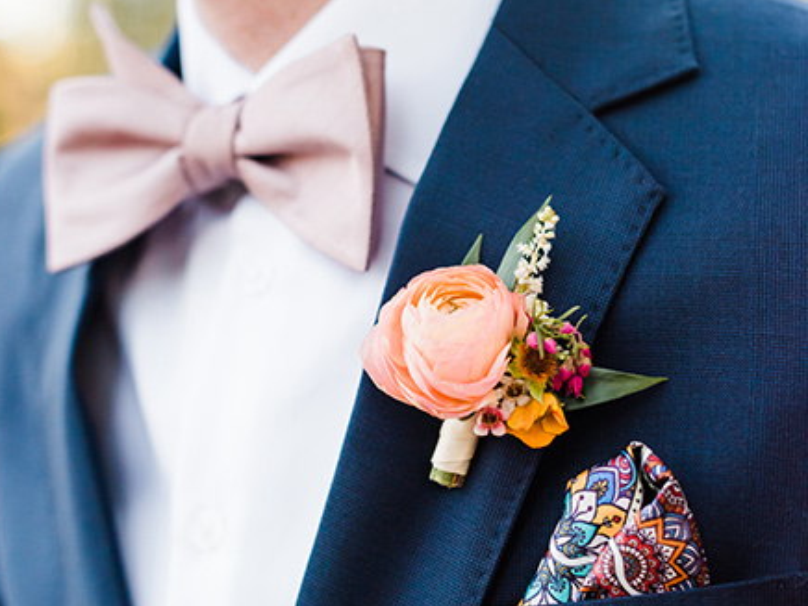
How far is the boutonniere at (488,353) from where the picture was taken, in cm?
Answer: 54 cm.
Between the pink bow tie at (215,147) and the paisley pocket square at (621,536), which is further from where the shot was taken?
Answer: The pink bow tie.
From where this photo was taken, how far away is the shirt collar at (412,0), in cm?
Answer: 64 cm.
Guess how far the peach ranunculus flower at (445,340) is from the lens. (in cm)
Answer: 54 cm.
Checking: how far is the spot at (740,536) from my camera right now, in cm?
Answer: 55 cm.
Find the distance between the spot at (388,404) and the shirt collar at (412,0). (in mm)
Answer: 156 mm.
